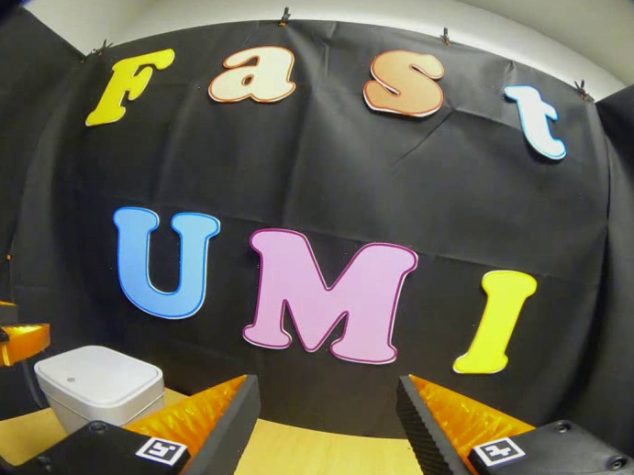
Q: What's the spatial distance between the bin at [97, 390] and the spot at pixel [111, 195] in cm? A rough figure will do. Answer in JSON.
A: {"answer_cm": 60}
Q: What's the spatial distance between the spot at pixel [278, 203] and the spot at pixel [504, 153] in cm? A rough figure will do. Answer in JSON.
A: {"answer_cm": 56}
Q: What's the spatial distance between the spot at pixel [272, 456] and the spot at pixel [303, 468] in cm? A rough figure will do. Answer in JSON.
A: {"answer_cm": 9}
